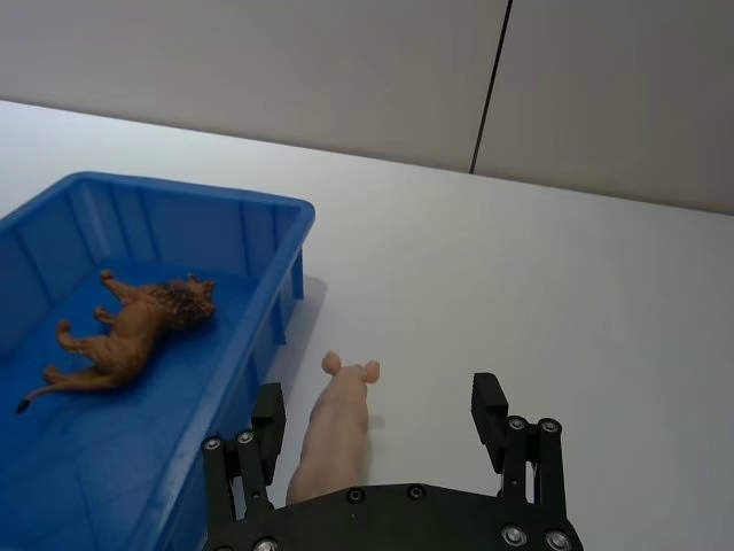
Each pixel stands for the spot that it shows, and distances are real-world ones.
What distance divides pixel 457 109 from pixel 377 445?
0.39 meters

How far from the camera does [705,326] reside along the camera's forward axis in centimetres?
35.3

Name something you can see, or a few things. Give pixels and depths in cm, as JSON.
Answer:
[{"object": "brown doll", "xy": [132, 327], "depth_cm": 26.6}, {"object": "plain white counter", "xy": [516, 288], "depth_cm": 37.4}, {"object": "pale pink doll", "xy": [338, 419], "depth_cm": 20.7}, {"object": "blue box", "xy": [173, 189], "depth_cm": 31.1}]

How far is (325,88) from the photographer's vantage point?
51.7 cm

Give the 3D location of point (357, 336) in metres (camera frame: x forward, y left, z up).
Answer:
(0.319, 0.006, -0.043)

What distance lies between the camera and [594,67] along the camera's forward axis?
17.53 inches

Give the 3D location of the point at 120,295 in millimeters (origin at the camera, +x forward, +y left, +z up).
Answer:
(283, 154, -12)

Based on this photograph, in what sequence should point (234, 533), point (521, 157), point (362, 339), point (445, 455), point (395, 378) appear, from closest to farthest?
point (234, 533) → point (445, 455) → point (395, 378) → point (362, 339) → point (521, 157)

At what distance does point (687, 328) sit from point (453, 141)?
0.990 feet

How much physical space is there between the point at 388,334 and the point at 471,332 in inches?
2.44

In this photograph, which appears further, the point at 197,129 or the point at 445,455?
the point at 197,129

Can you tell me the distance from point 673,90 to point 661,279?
195mm

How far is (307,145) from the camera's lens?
563 millimetres

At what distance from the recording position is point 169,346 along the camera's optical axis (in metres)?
0.29

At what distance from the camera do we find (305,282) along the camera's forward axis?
35.8 centimetres

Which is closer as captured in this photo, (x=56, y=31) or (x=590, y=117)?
(x=590, y=117)

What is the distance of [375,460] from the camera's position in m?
0.25

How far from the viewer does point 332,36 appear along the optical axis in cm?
48.1
